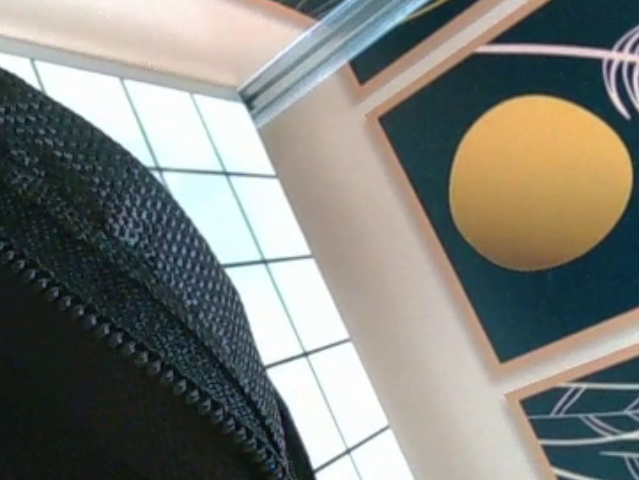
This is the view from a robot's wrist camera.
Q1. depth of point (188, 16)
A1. I'd estimate 680mm.

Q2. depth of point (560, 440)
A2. I'd estimate 732mm.

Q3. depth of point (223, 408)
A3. I'd estimate 75mm.

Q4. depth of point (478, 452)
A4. I'd estimate 768mm.

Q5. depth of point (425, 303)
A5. I'd estimate 796mm.

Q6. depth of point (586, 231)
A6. I'd estimate 718mm.

